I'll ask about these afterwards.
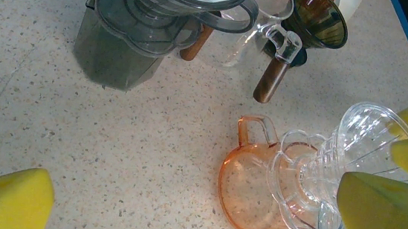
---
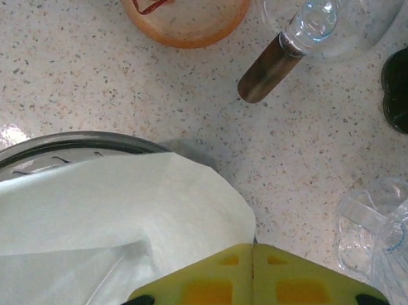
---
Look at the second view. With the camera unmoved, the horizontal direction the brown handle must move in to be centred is left.
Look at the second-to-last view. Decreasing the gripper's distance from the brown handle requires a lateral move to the right.
